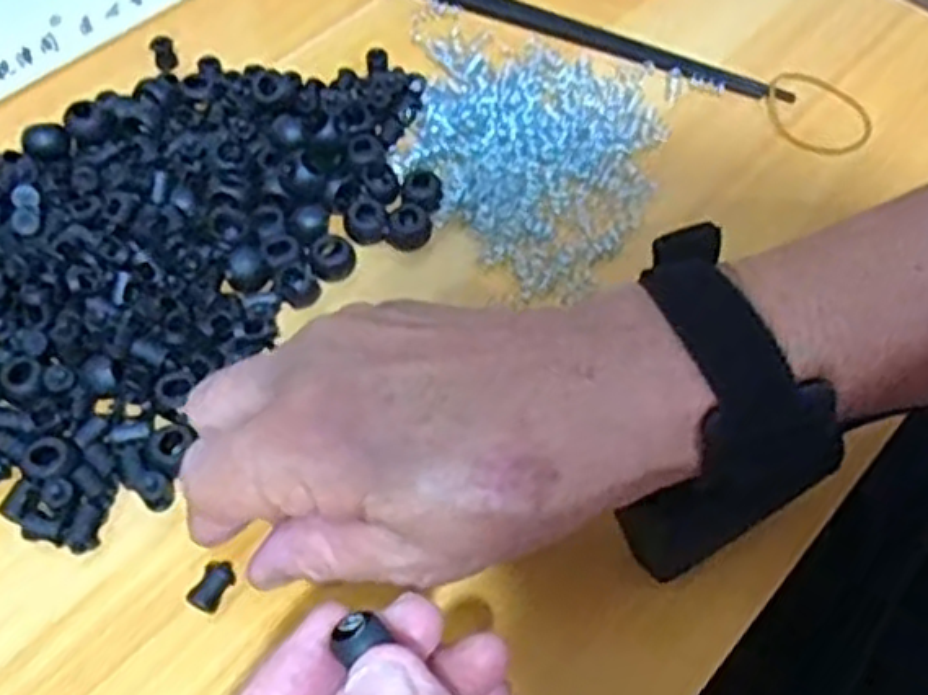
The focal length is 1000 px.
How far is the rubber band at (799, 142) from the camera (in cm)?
44.5
